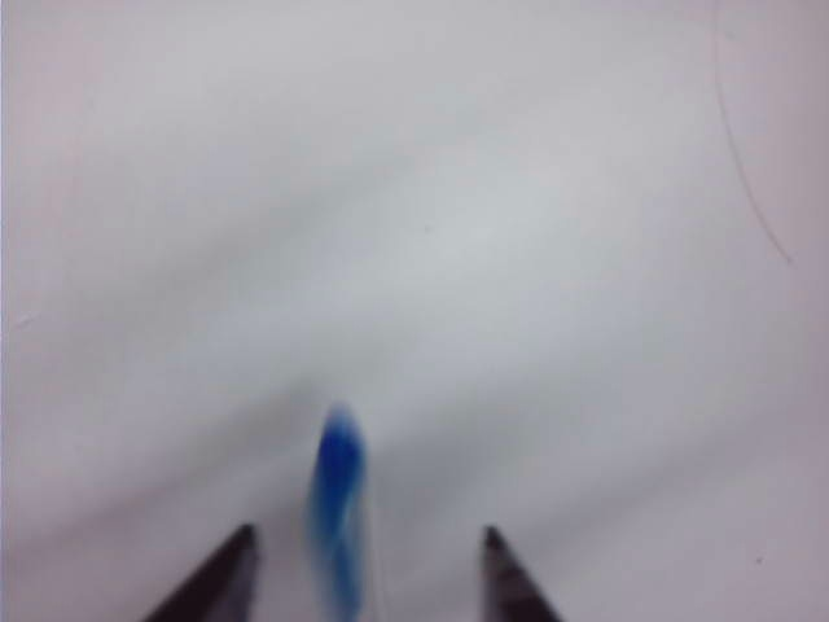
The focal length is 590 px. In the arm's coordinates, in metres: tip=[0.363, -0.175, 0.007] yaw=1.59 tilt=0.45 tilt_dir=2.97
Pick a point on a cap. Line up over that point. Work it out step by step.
Cap: at (340, 498)
Spot straight below the gripper: (369, 445)
Offset right in the image ≈ -0.007 m
Offset up in the image ≈ -0.014 m
Image right, in the arm's axes = (cos(yaw), sin(yaw)) = (cos(1.59), sin(1.59)) = (-0.019, 1.000)
Image up, in the arm's axes = (-sin(yaw), cos(yaw)) = (-1.000, -0.019)
Move = offset right · image right + offset up · image up = -0.007 · (-0.019, 1.000) + (-0.014) · (-1.000, -0.019) = (0.014, -0.007) m
Target = tip + move = (0.363, -0.175) + (0.014, -0.007) = (0.377, -0.182) m
Distance to move = √(0.014² + (-0.007)²) = 0.016 m
Lined up to begin with (within 0.02 m)? 0.016 < 0.02, so yes
